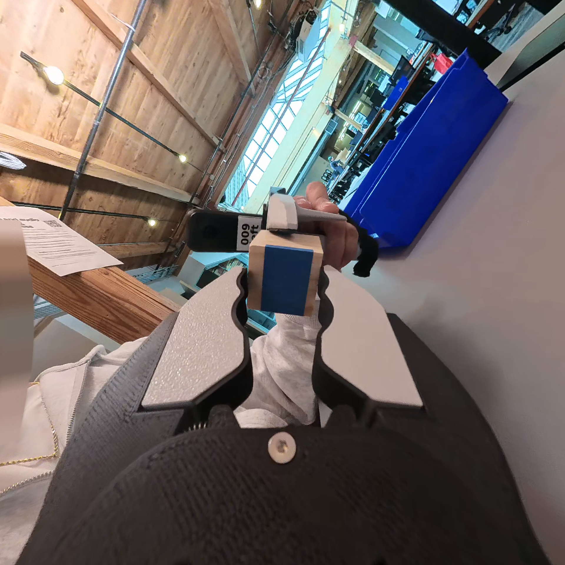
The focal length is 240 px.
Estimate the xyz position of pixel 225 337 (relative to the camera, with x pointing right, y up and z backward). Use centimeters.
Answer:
(-2.0, -1.9, -8.1)

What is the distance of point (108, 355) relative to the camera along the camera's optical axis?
1.214ft

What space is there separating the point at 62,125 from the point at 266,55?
3671mm

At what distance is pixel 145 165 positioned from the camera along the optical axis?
367.1 cm

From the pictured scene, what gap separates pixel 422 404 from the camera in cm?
6.2

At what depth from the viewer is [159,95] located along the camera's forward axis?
315.5 cm

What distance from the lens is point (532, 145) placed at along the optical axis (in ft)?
0.842

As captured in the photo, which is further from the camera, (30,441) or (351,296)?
(30,441)

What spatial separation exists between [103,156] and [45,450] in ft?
12.488

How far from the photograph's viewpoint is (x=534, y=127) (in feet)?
0.890

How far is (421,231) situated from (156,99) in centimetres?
409.9

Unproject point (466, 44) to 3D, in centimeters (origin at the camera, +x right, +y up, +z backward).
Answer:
(49.2, 63.4, -63.2)

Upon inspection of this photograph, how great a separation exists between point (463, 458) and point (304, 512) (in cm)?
3.7

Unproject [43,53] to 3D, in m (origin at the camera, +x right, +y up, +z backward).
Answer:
(-1.949, 1.865, -1.930)

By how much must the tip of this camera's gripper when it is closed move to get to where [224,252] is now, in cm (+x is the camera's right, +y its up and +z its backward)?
(-6.6, 2.7, -12.4)

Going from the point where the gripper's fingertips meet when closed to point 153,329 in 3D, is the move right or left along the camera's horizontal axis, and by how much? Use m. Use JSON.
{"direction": "left", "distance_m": 0.467}

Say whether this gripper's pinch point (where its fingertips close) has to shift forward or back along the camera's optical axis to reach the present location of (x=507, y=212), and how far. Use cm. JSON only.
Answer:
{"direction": "forward", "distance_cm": 8.9}

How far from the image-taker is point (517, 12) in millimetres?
3161

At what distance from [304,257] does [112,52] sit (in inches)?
142.56

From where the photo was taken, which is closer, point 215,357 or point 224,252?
point 215,357

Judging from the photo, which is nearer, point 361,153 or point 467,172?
point 467,172

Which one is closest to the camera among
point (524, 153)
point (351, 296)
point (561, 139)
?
point (351, 296)

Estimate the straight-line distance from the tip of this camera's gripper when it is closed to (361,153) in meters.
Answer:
4.614

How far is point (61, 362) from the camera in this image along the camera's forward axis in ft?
8.635

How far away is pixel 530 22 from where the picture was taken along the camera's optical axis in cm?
251.8

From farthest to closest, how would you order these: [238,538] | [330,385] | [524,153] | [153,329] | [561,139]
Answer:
[153,329] → [524,153] → [561,139] → [330,385] → [238,538]

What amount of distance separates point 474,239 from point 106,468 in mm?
328
